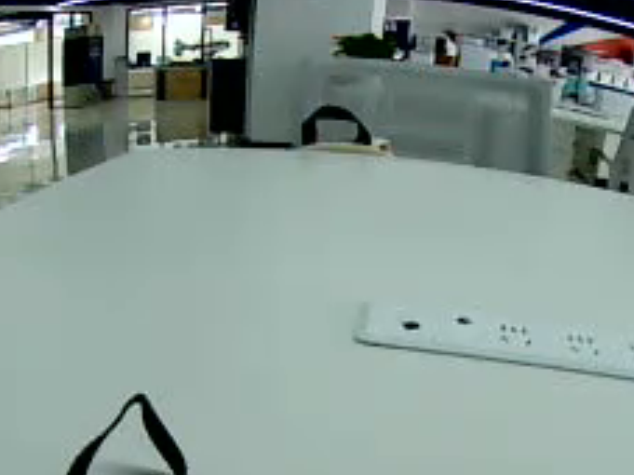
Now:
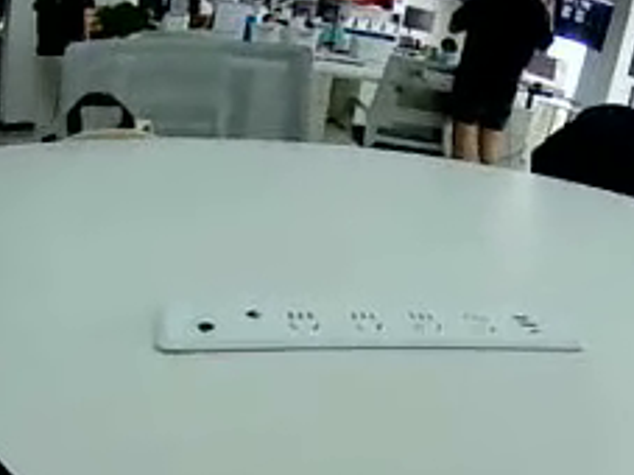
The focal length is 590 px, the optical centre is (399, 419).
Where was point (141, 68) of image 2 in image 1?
[381, 93]
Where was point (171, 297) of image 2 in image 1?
[380, 296]
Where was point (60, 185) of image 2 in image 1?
[284, 185]
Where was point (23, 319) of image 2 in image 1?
[223, 295]
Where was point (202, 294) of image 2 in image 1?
[412, 298]
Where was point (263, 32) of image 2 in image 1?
[507, 76]
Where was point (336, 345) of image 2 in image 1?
[545, 363]
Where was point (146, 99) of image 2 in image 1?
[390, 126]
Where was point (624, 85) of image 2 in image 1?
out of view
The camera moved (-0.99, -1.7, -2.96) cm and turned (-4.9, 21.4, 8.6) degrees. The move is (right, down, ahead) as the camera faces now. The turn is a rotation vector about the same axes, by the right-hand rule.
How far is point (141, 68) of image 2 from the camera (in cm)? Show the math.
In image 1: (381, 93)
Lens distortion: too large to triangulate
Estimated depth: about 76.1 cm
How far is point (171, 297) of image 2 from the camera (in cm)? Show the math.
In image 1: (380, 296)
Lens distortion: too large to triangulate
Estimated depth: about 36.5 cm
